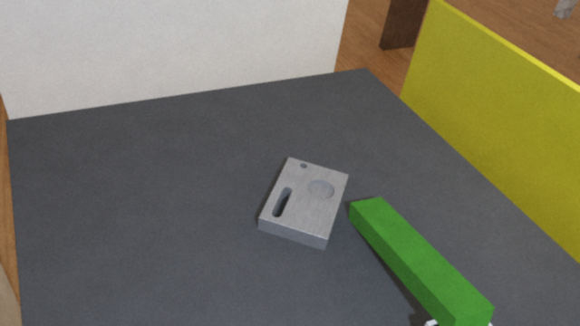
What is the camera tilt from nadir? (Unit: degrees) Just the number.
50

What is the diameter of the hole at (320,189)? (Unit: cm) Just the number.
4.5

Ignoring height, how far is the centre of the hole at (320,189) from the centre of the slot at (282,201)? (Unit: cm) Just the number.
7.1

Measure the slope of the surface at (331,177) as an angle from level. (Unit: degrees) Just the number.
1

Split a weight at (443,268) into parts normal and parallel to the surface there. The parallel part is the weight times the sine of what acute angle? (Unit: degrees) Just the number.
14

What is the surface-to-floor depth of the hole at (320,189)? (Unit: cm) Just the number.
0.7

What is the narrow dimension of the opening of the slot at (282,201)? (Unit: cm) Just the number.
1.5

